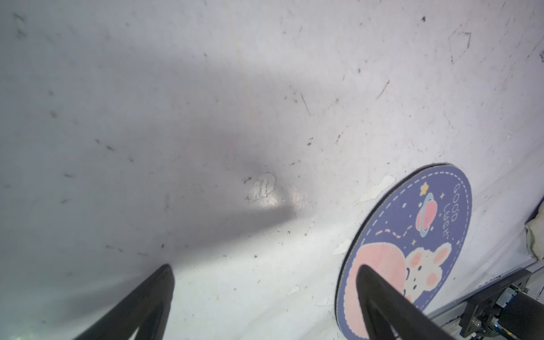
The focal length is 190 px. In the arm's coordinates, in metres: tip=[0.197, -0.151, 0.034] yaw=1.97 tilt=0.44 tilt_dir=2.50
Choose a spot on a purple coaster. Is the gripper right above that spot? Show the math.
Purple coaster: pixel (408, 241)
Spot straight below the gripper: (257, 252)
Gap right in the image ≈ 0.144 m
Gap up in the image ≈ -0.031 m, ignoring height (the point only appears above the landing spot because of the viewpoint)
Image right, in the arm's axes = (cos(yaw), sin(yaw)) = (cos(1.97), sin(1.97)) = (-0.389, 0.921)
Image up, in the arm's axes = (-sin(yaw), cos(yaw)) = (-0.921, -0.389)
Move = gap right · image right + gap up · image up = 0.144 · (-0.389, 0.921) + (-0.031) · (-0.921, -0.389) = (-0.027, 0.145) m
Target = tip + move = (0.197, -0.151) + (-0.027, 0.145) = (0.170, -0.006) m
Length of the move = √((-0.027)² + 0.145²) = 0.147 m
Lined up (within 0.02 m)? 0.147 ≥ 0.02, so no
